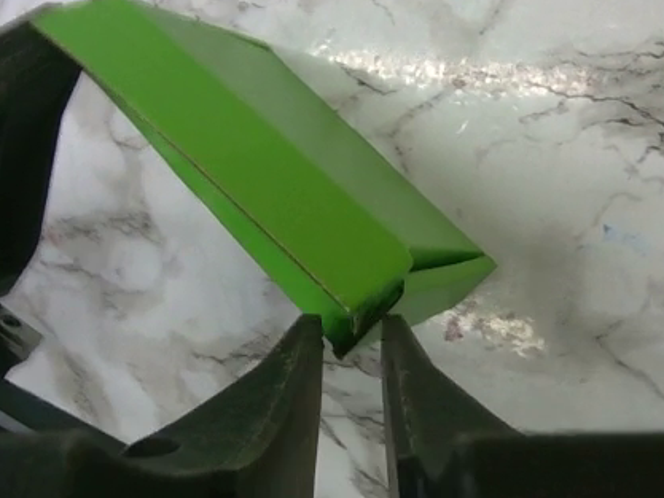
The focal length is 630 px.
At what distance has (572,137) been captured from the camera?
0.640 feet

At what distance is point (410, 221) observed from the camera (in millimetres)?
171

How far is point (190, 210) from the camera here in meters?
0.284

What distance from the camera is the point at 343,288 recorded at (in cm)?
13.6

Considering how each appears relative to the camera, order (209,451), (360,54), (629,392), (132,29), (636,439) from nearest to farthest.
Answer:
(636,439)
(209,451)
(132,29)
(629,392)
(360,54)

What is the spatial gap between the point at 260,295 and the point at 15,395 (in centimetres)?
19.5

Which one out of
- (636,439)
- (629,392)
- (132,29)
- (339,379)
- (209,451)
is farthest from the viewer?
(339,379)

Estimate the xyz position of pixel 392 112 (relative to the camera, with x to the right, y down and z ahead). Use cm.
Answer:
(2.2, -5.0, 22.7)

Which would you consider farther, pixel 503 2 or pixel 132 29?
pixel 503 2

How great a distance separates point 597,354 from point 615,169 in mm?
60

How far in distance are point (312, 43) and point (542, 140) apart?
97mm

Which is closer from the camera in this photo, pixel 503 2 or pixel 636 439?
pixel 636 439

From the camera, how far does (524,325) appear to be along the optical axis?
0.210 m

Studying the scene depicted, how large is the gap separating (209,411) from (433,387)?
0.034 metres

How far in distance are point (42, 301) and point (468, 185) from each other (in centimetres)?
24.8

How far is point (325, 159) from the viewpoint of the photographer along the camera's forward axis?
0.540 ft

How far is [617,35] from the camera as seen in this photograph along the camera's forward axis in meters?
0.185

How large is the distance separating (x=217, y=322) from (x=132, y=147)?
92 mm

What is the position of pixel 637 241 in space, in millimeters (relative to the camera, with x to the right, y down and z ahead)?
(95, -2, 188)

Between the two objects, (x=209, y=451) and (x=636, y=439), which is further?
(x=209, y=451)

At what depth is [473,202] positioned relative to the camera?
0.703ft

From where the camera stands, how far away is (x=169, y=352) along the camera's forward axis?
0.300 meters

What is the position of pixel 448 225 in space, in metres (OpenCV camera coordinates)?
(0.039, -0.008, 0.208)
